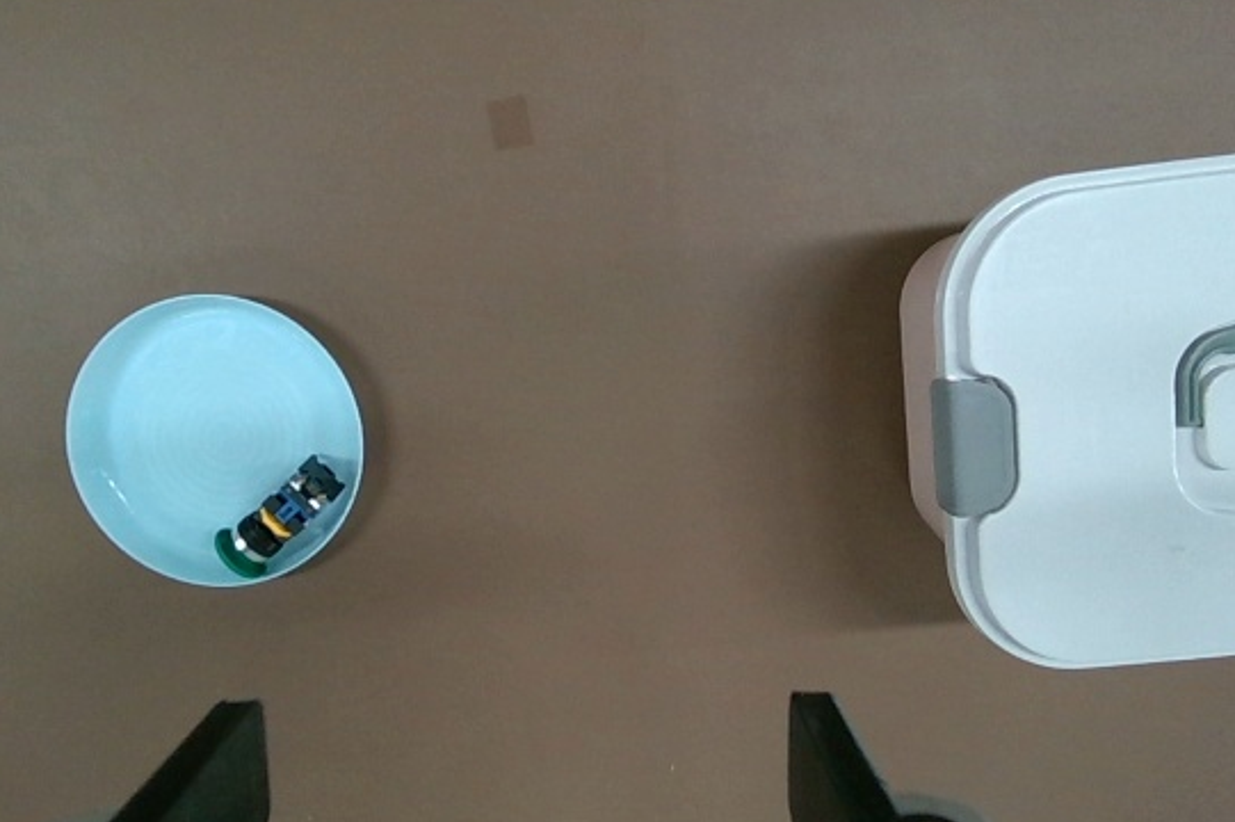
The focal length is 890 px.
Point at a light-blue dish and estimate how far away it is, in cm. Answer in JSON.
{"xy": [204, 400], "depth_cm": 55.9}
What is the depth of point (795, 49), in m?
0.54
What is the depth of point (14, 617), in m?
0.58
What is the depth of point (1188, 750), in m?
0.59
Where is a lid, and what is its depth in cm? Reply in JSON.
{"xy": [1122, 396], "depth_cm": 40.6}
